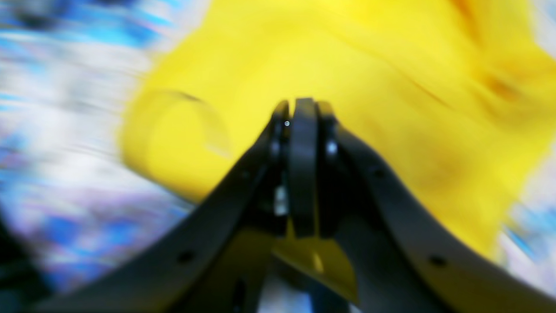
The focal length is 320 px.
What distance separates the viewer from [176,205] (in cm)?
20.6

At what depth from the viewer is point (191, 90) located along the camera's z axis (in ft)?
0.689

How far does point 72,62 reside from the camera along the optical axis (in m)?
0.219

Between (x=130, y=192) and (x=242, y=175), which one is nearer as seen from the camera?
(x=242, y=175)

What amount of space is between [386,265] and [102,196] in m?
0.193

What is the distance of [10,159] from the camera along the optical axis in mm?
215

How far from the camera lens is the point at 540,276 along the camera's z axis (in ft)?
0.622

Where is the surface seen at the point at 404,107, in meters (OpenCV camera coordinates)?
(0.083, -0.032, 0.202)

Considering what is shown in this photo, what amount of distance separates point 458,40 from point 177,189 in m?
0.208

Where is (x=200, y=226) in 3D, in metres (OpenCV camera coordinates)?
(-0.015, 0.014, 0.068)

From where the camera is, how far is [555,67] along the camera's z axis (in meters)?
0.199

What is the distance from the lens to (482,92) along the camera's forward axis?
201 millimetres

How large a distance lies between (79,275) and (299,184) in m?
0.178

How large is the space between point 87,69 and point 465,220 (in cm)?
26.0

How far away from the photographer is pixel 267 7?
213 mm

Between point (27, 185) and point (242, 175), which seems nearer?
point (242, 175)

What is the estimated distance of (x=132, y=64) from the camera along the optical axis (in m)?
0.216

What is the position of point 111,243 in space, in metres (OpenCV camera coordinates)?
(-0.099, 0.052, 0.206)

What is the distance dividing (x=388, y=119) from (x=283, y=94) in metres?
0.070

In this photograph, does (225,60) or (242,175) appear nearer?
(242,175)

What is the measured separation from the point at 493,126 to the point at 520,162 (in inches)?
1.12
